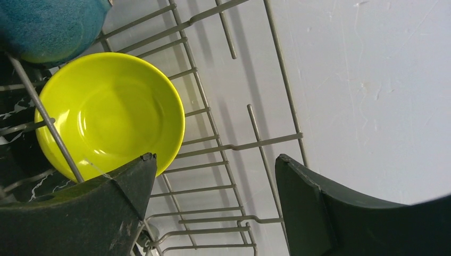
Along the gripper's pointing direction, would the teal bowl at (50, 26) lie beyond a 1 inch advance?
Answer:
Yes.
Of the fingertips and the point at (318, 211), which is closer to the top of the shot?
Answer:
The fingertips.
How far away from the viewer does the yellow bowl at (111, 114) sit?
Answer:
Approximately 8.9 inches.
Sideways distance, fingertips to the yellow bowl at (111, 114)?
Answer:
4.1 inches to the left.
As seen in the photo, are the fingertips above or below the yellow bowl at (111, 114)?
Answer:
Below.
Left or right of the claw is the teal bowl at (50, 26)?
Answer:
Left.
